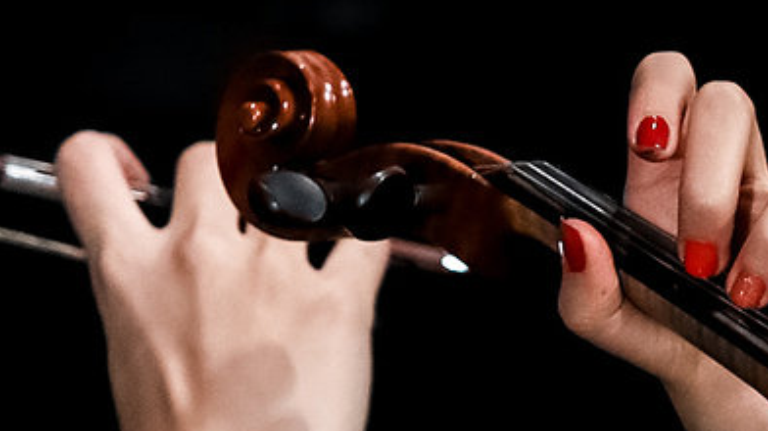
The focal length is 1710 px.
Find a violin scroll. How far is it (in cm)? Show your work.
Position in the image: (357, 183)
Endpoints: (220, 112), (549, 249)
Size in pixels = sqrt((549 - 220)^2 + (249 - 112)^2) = 356 px
True size ≈ 10.8 cm
Depth = focal length * true size / size in pixels = 1710 * 10.8 / 356 = 51.9 cm
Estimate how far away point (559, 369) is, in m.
0.711
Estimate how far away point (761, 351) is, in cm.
47.5
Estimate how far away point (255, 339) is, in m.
0.553
